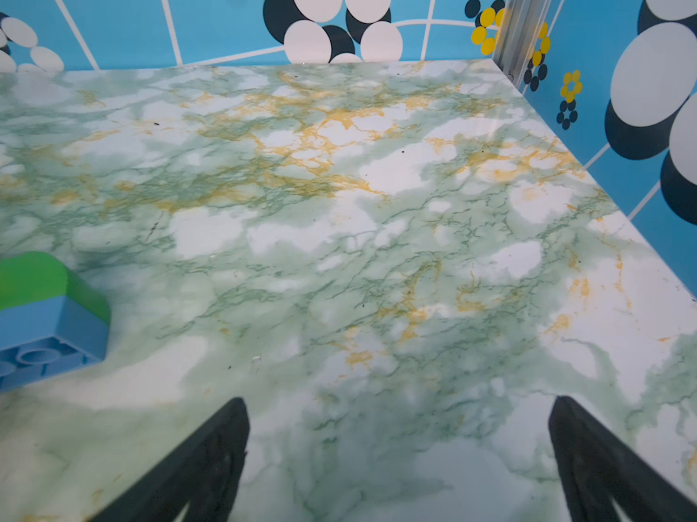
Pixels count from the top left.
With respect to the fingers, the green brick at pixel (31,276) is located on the left.
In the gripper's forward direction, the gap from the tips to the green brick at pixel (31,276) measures 2.1 in.
